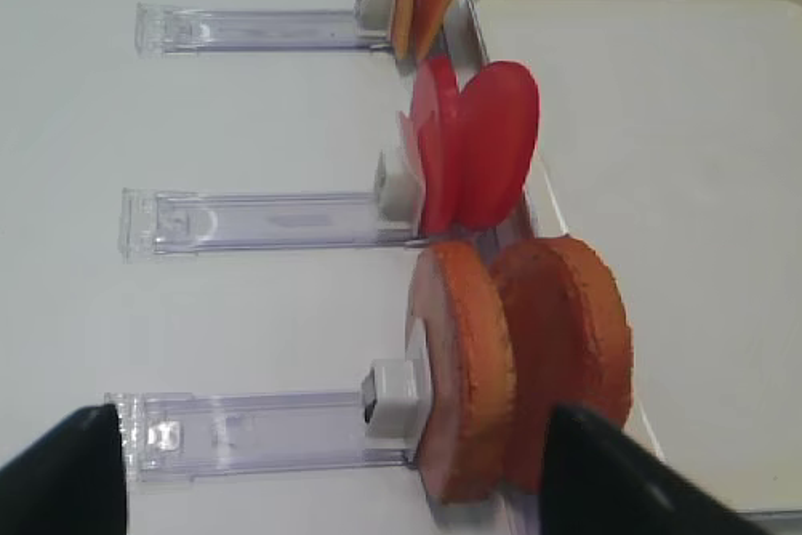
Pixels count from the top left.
To reach the orange bun halves seen at (x=505, y=364), the hand has to go right.
Moving straight along its axis, the tool tip reaches the level of the orange bun halves seen at (x=505, y=364) after 4.6 inches.
